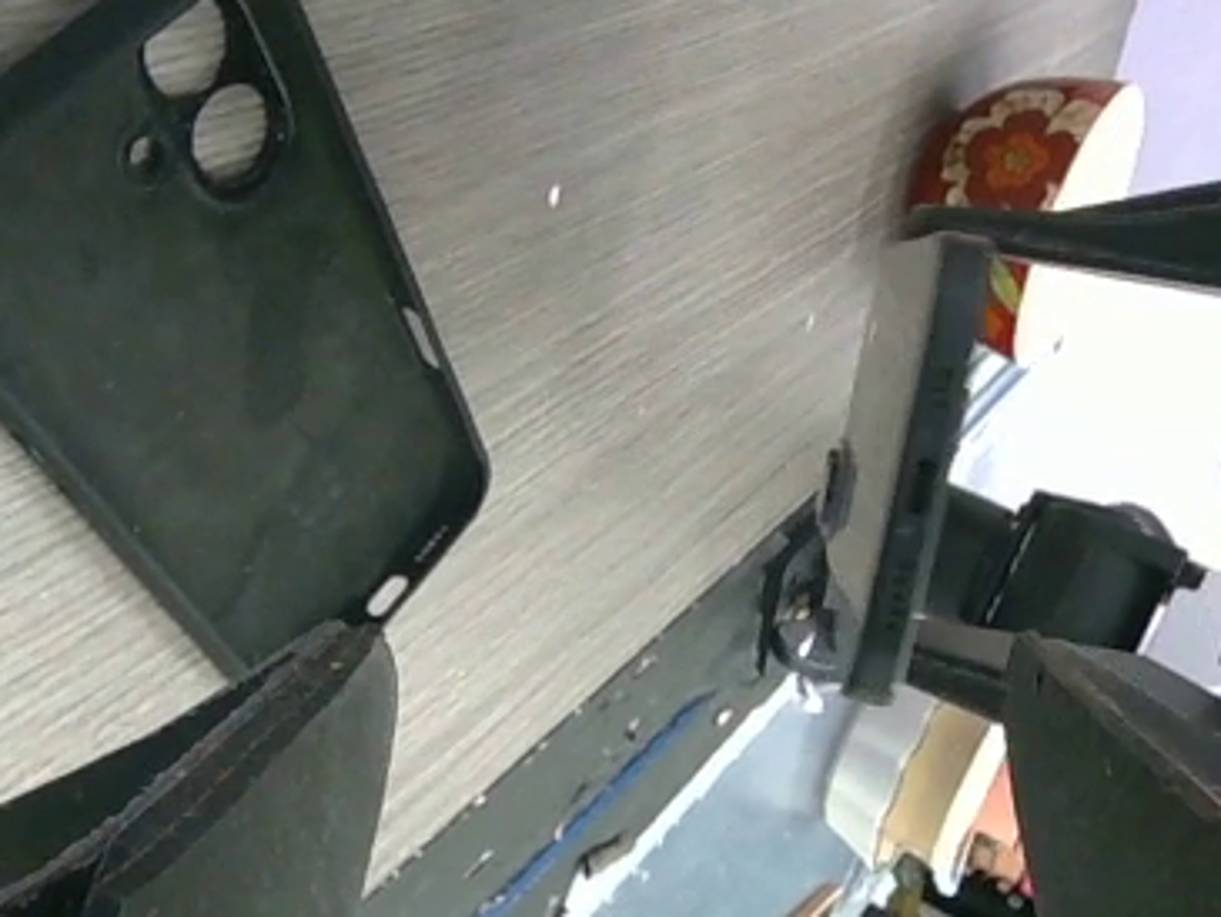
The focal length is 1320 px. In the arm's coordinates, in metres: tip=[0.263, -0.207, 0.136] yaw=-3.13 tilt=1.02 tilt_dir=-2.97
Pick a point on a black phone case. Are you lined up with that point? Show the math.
Black phone case: at (209, 353)
Going straight down, the gripper lands at: (18, 313)
Gap right in the picture: about 0.030 m
Gap up in the picture: about -0.026 m
Picture right, in the arm's axes = (cos(yaw), sin(yaw)) = (cos(-3.13), sin(-3.13)) = (-1.000, -0.012)
Picture up, in the arm's axes = (-sin(yaw), cos(yaw)) = (0.012, -1.000)
Move = gap right * picture right + gap up * picture up = 0.030 * (-1.000, -0.012) + (-0.026) * (0.012, -1.000) = (-0.030, 0.026) m
Target = tip + move = (0.263, -0.207) + (-0.030, 0.026) = (0.233, -0.181) m
Length of the move = sqrt((-0.030)^2 + 0.026^2) = 0.040 m
Lined up (within 0.02 m)? 0.040 >= 0.02, so no
